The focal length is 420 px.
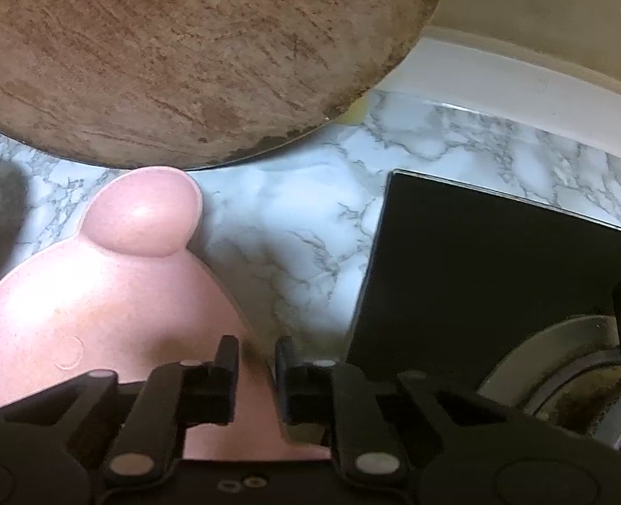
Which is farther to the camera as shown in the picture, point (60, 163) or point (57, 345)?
point (60, 163)

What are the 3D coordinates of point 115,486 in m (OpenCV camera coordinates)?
(-0.027, 0.034, 0.049)

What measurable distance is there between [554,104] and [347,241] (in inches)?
7.91

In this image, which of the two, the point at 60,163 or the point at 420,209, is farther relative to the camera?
the point at 60,163

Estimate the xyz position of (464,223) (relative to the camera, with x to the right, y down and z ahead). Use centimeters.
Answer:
(8.9, -1.6, 22.9)

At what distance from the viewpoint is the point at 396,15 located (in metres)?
0.15

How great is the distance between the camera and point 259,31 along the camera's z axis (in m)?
0.16

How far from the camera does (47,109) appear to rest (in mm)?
217

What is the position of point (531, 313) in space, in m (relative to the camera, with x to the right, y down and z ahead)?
(0.118, 0.032, 0.197)

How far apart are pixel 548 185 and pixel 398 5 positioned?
177mm

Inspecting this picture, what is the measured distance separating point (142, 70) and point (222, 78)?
44mm

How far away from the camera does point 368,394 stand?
8.3 cm

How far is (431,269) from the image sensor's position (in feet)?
0.70

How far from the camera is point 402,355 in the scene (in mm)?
189

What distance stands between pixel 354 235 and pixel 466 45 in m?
0.16

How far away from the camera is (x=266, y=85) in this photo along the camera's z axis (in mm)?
190

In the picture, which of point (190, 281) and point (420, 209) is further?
point (420, 209)

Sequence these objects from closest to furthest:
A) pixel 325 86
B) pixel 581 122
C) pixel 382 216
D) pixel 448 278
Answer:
pixel 325 86 → pixel 448 278 → pixel 382 216 → pixel 581 122

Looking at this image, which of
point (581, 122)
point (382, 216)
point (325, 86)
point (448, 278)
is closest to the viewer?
point (325, 86)

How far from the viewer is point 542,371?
0.17 meters

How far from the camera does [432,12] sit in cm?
14.2

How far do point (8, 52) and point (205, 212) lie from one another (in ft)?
0.53

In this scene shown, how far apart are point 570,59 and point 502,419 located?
280 mm
